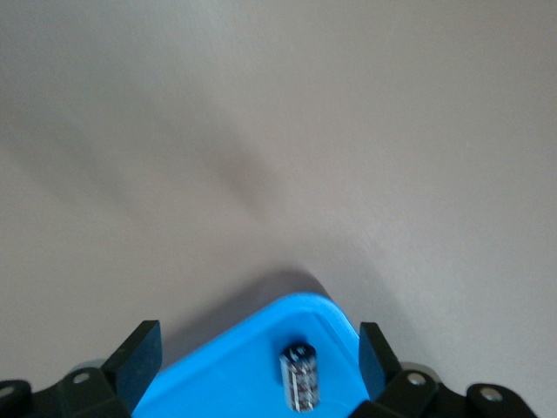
Estimate depth: the point at column 140, row 174. Reply in plain English. About 0.255 m from the camera.
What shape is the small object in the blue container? A small cylinder
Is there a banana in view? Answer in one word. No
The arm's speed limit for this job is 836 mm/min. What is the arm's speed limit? The arm's speed limit is 836 mm/min.
Distance of the capacitor at column 300, row 377 from the lens? Reply in plain English. It's 0.264 m away.
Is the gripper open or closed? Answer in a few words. It is open
